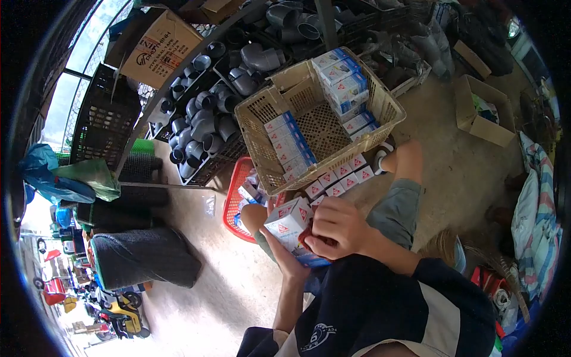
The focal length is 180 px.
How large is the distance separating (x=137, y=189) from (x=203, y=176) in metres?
0.770

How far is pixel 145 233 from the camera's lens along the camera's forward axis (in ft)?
3.573

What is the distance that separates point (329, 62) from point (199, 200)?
132.7cm

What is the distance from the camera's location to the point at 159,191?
4.354 ft

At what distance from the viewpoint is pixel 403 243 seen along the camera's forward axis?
0.447m

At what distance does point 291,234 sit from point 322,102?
675mm

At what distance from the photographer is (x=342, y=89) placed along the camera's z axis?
50.5 cm

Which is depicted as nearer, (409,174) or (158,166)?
(409,174)

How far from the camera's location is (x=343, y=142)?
2.407 ft

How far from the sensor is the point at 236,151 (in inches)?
39.71

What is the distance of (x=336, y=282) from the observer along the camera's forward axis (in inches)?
15.36

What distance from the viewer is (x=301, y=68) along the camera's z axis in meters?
0.585

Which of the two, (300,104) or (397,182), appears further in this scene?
(300,104)

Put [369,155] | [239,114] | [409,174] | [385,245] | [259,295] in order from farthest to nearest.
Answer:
[259,295], [369,155], [239,114], [409,174], [385,245]

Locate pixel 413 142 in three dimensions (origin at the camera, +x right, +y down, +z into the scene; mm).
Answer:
(415, -132, 497)

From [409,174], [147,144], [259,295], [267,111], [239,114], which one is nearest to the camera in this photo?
[409,174]

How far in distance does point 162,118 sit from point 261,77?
544 millimetres

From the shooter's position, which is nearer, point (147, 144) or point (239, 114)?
point (239, 114)

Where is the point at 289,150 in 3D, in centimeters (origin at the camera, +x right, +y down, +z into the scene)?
(0.1, -12.7, 72.3)

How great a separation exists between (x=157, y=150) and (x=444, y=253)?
2.563 meters

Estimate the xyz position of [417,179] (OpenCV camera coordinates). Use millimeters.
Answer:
(386, -7, 451)

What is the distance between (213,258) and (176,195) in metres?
0.624

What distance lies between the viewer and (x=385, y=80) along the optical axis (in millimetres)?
798
